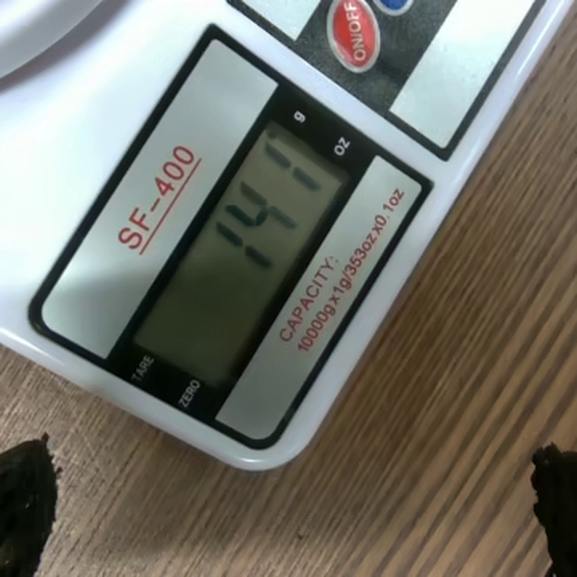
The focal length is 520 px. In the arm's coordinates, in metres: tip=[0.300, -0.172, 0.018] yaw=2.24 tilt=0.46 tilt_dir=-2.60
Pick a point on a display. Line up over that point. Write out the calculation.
Display: pixel (255, 234)
Spot straight below the gripper: (300, 450)
Gap right in the image ≈ -0.009 m
Gap up in the image ≈ 0.044 m
Image right, in the arm's axes = (cos(yaw), sin(yaw)) = (cos(2.24), sin(2.24)) = (-0.620, 0.784)
Image up, in the arm's axes = (-sin(yaw), cos(yaw)) = (-0.784, -0.620)
Move = gap right * image right + gap up * image up = -0.009 * (-0.620, 0.784) + 0.044 * (-0.784, -0.620) = (-0.029, -0.034) m
New position = tip + move = (0.300, -0.172) + (-0.029, -0.034) = (0.271, -0.206) m
Length of the move = sqrt((-0.029)^2 + (-0.034)^2) = 0.045 m
Lined up before the move (within 0.02 m)? 0.045 >= 0.02, so no
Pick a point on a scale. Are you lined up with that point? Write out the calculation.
Scale: pixel (167, 207)
Spot straight below the gripper: (300, 450)
Gap right in the image ≈ -0.027 m
Gap up in the image ≈ 0.050 m
Image right, in the arm's axes = (cos(yaw), sin(yaw)) = (cos(2.24), sin(2.24)) = (-0.620, 0.784)
Image up, in the arm's axes = (-sin(yaw), cos(yaw)) = (-0.784, -0.620)
Move = gap right * image right + gap up * image up = -0.027 * (-0.620, 0.784) + 0.050 * (-0.784, -0.620) = (-0.022, -0.052) m
New position = tip + move = (0.300, -0.172) + (-0.022, -0.052) = (0.278, -0.224) m
Length of the move = sqrt((-0.022)^2 + (-0.052)^2) = 0.056 m
Lined up (within 0.02 m)? 0.056 >= 0.02, so no
